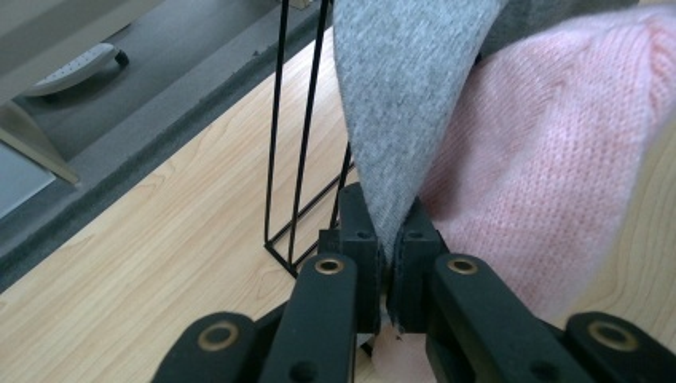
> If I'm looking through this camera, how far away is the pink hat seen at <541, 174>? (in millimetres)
approximately 77 mm
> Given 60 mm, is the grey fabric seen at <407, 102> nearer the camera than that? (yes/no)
no
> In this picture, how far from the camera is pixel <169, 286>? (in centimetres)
approximately 28 cm
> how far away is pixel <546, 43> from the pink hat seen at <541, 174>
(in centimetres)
approximately 4 cm
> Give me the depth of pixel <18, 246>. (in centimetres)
approximately 109 cm
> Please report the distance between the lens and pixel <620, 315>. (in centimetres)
approximately 22 cm
